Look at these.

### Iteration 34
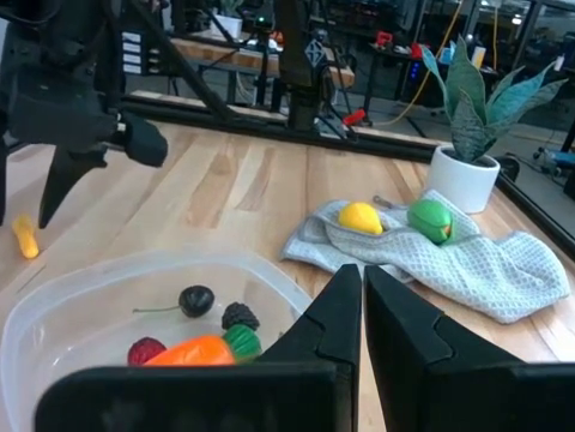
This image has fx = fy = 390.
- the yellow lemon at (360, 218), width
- About 4.5 centimetres
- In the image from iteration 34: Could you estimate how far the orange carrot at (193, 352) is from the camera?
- About 21.0 centimetres

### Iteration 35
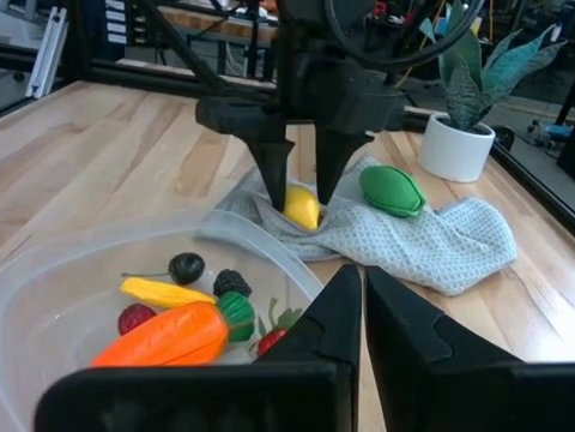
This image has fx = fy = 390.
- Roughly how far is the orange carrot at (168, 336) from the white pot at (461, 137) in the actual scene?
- About 46.9 centimetres
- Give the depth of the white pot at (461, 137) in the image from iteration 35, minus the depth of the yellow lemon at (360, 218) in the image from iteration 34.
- 12.1 centimetres
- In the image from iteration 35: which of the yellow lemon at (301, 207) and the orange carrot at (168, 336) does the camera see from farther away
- The yellow lemon
